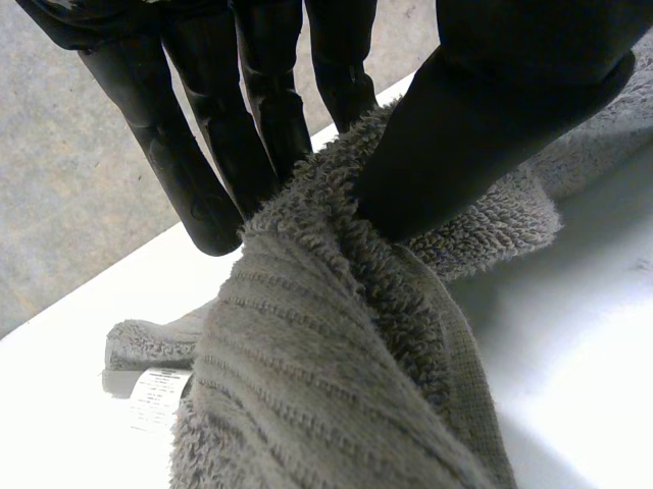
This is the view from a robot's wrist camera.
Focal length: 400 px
Can you see whether pixel (40, 334) or pixel (128, 233) is farther from the camera?
pixel (128, 233)

Distance of pixel (2, 183) relative to pixel (113, 118)? Use millimetres. Digits only.
191

Can you tell how far pixel (91, 284) is from the camera? Use millimetres. Digits only.
656

So how far away from us is pixel (2, 183) in this picture? Use millimetres. Digits only.
606

Is pixel (50, 153) in excess of 1500 millimeters from the lens? Reply YES or NO.
NO.

Depth estimate for pixel (113, 118), please. Use millimetres. Digits only.
646

Pixel (88, 138) is how far from the camera? Use millimetres. Digits only.
638

